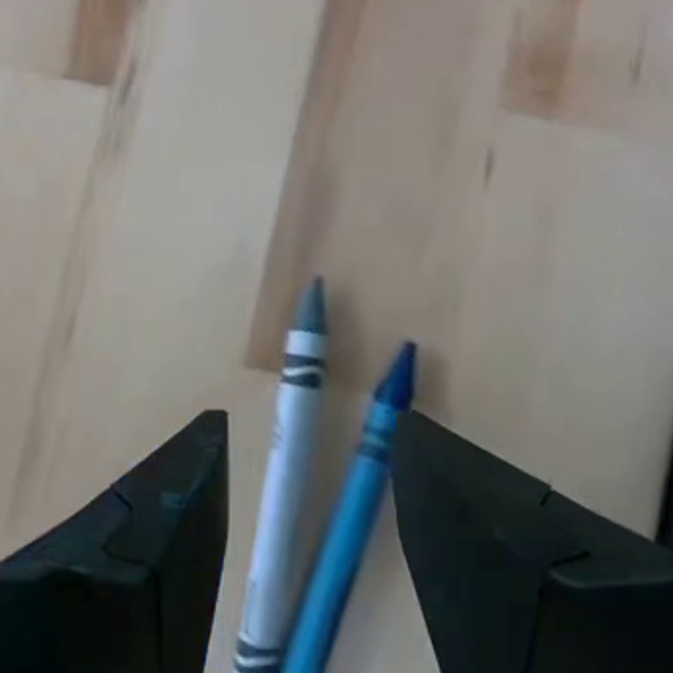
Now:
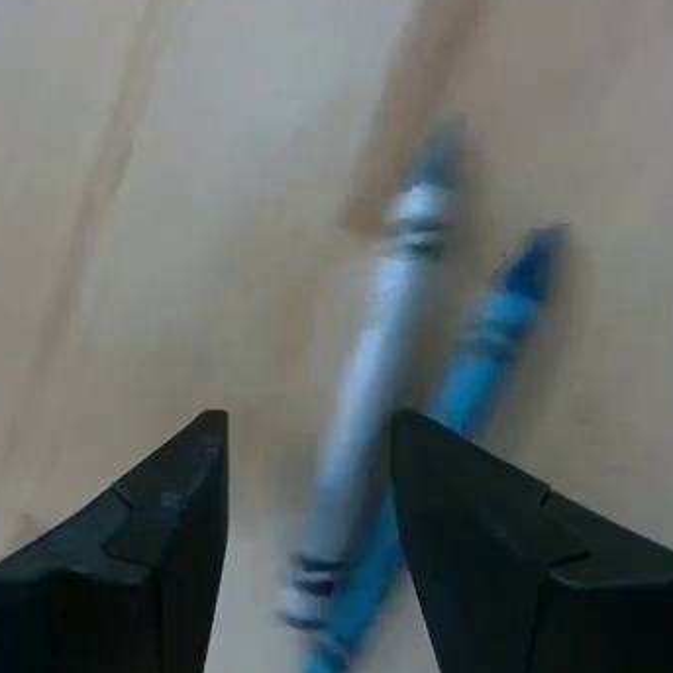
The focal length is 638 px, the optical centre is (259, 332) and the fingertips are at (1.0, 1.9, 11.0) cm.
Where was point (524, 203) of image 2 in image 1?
[388, 330]
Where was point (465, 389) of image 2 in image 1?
[359, 488]
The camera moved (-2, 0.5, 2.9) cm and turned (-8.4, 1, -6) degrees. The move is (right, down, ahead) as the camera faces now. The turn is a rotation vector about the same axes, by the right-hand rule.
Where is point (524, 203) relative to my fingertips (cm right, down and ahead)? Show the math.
In image 1: (388, 330)
Lens distortion: small
With the camera's turn undone = (388, 330) rotated by (8.4, -1, 6) degrees = (382, 249)
Disparity in x = 382 − 524 = -142 px
Pixels from centre = 382 − 259 = 123 px
Depth = (focal length × move right − pixels from centre × move ahead) / disparity = (638 × (-2) − 123 × 2.9) / (-142) = (-1276 − 356.7) / (-142) = -1632.7 / (-142) = 11.5 cm
Right of the camera = (x − centre x) × depth / focal length = (524 − 259) × 11.5 / 638 = 4.8 cm
Down from the camera = (y − centre y) × depth / focal length = (203 − 332) × 11.5 / 638 = -2.3 cm
Offset = (right, down, depth) − fingertips = (4.8, -2.3, 11.5) − (1.0, 1.9, 11.0) = (3.8, -4.2, 0.5) cm
Would the fingertips close on that exact spot? no
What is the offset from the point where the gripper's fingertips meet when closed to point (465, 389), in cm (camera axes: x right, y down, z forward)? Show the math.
In image 1: (359, 488)
Lens distortion: small
With the camera's turn undone = (359, 488) rotated by (8.4, -1, 6) degrees = (334, 400)
Disparity in x = 334 − 465 = -131 px
Pixels from centre = 334 − 259 = 75 px
Depth = (focal length × move right − pixels from centre × move ahead) / disparity = (638 × (-2) − 75 × 2.9) / (-131) = (-1276 − 217.5) / (-131) = -1493.5 / (-131) = 11.4 cm
Right of the camera = (x − centre x) × depth / focal length = (465 − 259) × 11.4 / 638 = 3.7 cm
Down from the camera = (y − centre y) × depth / focal length = (389 − 332) × 11.4 / 638 = 1.0 cm
Offset = (right, down, depth) − fingertips = (3.7, 1.0, 11.4) − (1.0, 1.9, 11.0) = (2.7, -0.9, 0.4) cm
Would the fingertips close on that exact spot? maybe
